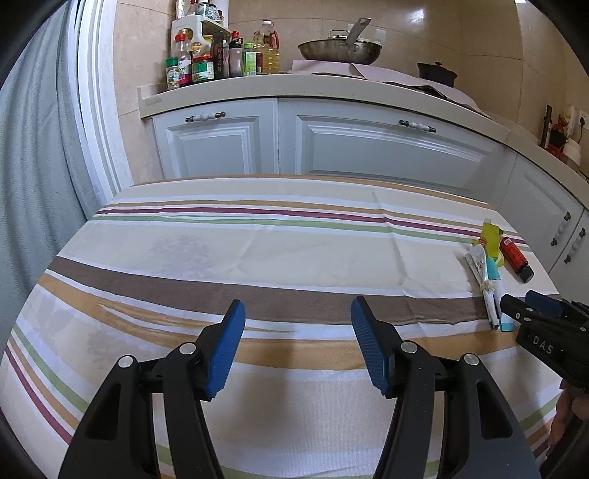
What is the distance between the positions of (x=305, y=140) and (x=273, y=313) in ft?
1.758

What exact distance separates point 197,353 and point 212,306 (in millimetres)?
98

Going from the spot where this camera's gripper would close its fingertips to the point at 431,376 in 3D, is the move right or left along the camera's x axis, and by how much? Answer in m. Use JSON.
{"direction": "right", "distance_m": 0.045}

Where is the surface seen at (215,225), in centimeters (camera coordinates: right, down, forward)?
(-9.4, -2.5, 24.7)

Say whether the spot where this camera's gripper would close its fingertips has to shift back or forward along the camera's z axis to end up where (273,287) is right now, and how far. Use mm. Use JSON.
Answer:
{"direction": "forward", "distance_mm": 51}

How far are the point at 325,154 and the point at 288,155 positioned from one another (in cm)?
10.3

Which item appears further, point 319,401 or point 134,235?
point 134,235

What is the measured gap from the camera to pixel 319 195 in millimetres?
304

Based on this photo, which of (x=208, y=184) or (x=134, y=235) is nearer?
(x=134, y=235)

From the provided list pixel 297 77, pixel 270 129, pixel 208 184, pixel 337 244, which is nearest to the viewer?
pixel 337 244

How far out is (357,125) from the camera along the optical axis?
0.531 meters

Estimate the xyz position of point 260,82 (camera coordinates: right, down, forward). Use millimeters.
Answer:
(-93, -410, 445)

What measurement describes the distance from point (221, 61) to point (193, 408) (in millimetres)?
752

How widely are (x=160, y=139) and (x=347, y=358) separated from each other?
0.724 metres

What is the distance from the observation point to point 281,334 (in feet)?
0.491

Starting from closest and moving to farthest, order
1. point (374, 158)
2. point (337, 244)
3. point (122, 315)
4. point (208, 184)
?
point (122, 315) → point (337, 244) → point (208, 184) → point (374, 158)

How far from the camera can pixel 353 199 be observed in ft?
0.985

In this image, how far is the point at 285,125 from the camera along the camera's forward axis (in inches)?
21.38

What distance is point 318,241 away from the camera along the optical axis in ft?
0.749

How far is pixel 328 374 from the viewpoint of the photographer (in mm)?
127

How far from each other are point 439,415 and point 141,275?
0.276 m

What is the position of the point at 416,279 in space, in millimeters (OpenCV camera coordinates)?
(111, 29, 190)

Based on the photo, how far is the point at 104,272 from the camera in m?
0.182

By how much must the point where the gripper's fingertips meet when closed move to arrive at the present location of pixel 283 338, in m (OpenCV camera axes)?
(-0.010, 0.028, 0.017)

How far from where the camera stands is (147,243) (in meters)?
0.220

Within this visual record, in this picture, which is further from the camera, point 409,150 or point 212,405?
point 409,150

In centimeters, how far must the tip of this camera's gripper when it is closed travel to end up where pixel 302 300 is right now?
4.3
